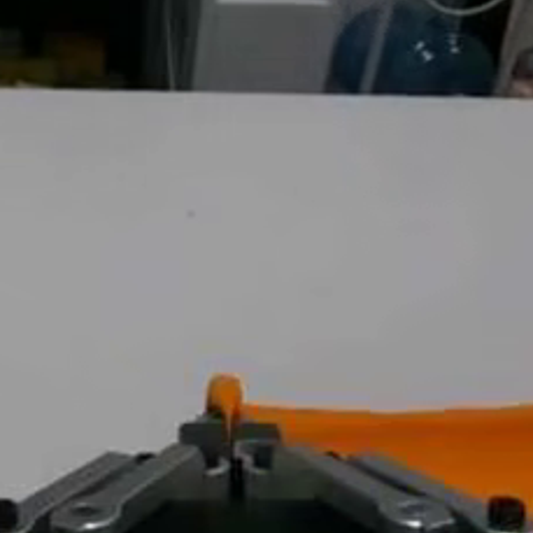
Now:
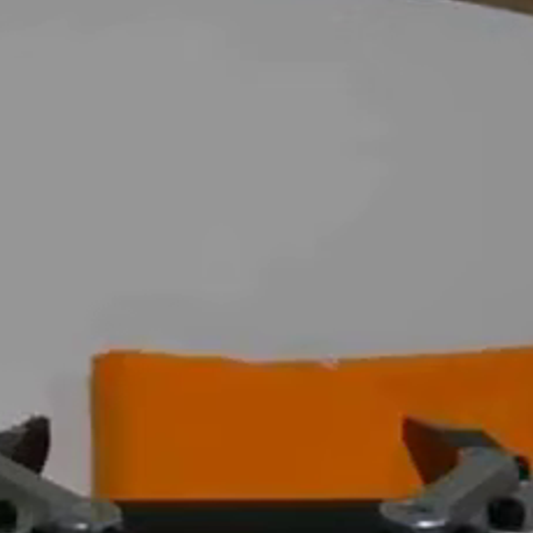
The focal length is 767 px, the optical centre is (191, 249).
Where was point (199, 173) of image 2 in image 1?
[135, 400]
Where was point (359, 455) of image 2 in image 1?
out of view
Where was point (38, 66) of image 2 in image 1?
out of view
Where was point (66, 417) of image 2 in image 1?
out of view
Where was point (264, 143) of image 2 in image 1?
[242, 334]
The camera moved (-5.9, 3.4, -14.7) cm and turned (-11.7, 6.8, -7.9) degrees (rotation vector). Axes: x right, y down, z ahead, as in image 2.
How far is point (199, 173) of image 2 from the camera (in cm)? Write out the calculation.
In image 1: (135, 400)
Lens distortion: small
With the camera's turn undone = (135, 400) rotated by (11.7, -6.8, 7.9) degrees = (34, 228)
Parallax in x = 34 - 199 = -165 px
Pixels from centre = 34 - 191 = -157 px
Depth = (focal length × move right - pixels from centre × move ahead) / parallax = (767 × (-5.9) - (-157) × (-14.7)) / (-165) = (-4525.3 - 2307.9) / (-165) = -6833.2 / (-165) = 41.4 cm
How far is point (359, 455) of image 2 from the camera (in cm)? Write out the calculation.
In image 1: out of view, so can't triangulate
Depth ≈ 33.1 cm
